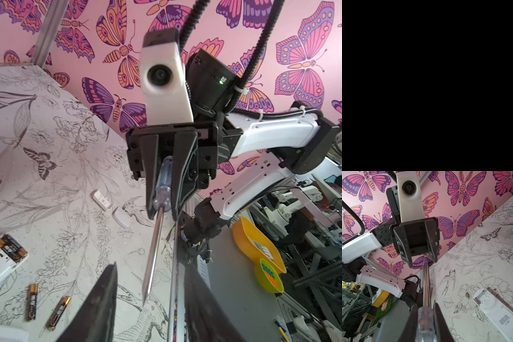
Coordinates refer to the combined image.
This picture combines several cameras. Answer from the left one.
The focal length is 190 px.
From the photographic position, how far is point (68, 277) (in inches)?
12.57

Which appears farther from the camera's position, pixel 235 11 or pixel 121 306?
pixel 235 11

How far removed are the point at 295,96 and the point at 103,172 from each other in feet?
2.24

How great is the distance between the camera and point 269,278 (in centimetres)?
74.6

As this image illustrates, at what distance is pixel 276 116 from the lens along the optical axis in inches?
15.04

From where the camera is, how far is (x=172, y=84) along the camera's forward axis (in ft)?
0.54

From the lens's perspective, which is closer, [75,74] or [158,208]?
[158,208]

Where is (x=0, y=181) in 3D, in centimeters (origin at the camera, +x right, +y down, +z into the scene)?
(-32.3, 1.9, 33.0)

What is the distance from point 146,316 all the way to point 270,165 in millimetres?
403

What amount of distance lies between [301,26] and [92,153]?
2.379 feet

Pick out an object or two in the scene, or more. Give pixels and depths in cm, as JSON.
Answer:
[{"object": "screwdriver", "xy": [162, 180], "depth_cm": 16.6}]

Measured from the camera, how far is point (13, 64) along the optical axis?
22.84 inches

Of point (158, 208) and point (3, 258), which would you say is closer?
point (158, 208)

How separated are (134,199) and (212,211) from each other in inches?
8.88

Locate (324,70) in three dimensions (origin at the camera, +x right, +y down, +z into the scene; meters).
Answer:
(0.479, -0.298, 0.660)

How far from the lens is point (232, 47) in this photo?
65.4 cm

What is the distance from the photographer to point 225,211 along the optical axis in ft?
1.71

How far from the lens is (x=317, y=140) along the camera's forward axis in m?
0.39
